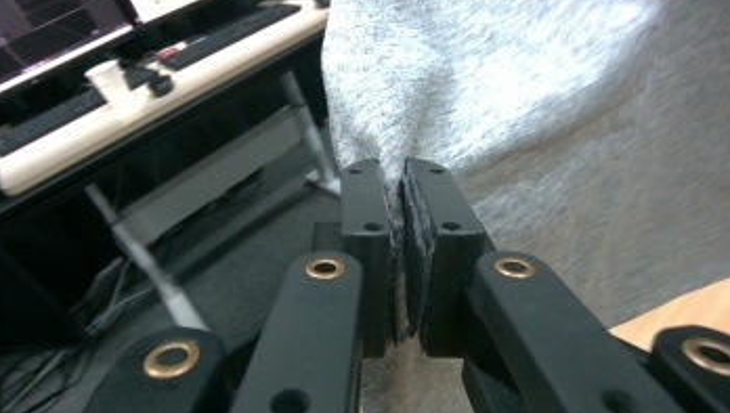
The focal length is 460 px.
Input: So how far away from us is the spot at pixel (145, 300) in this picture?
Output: 1.670m
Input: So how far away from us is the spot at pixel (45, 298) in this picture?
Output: 1.245m
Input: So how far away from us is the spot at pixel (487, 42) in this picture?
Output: 0.156m
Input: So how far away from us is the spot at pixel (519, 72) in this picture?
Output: 0.153m
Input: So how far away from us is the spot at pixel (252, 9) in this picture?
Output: 1.506m
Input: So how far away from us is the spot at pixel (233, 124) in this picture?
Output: 2.039m
